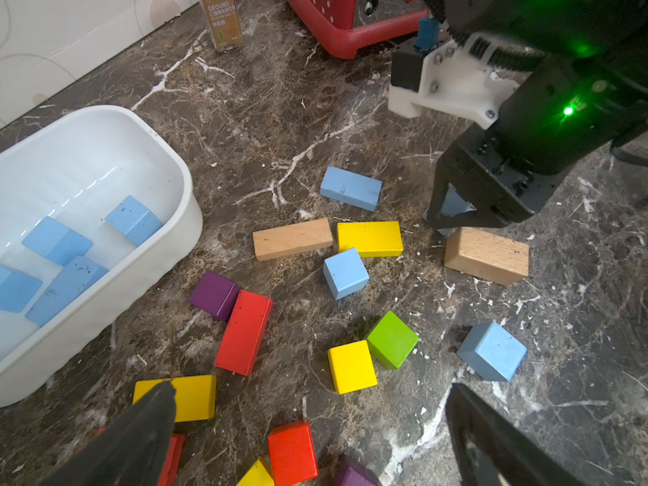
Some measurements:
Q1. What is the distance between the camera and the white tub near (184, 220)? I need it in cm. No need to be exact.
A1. 22 centimetres

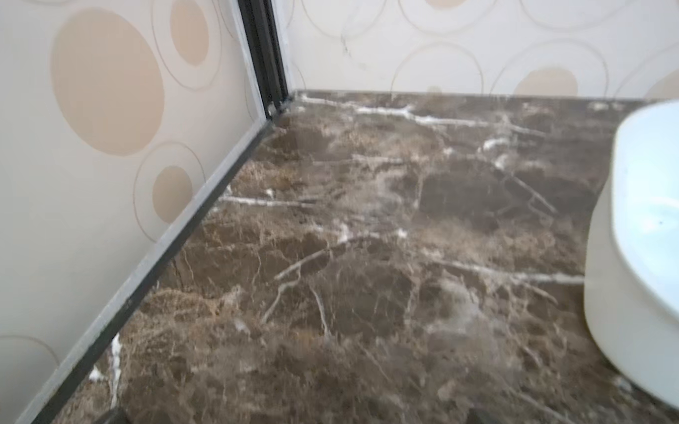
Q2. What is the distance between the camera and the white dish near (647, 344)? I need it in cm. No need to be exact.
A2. 16 centimetres

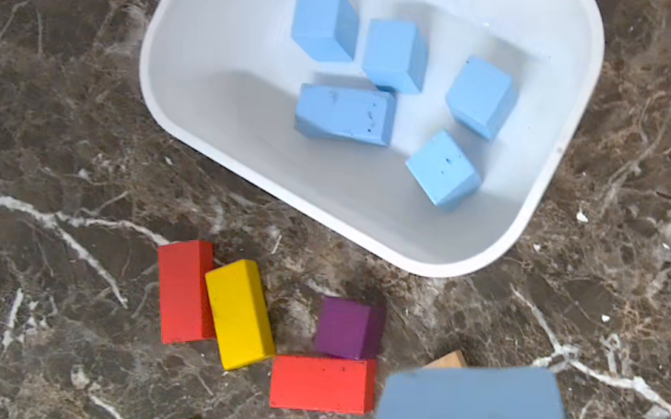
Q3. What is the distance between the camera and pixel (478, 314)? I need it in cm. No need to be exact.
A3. 29 centimetres

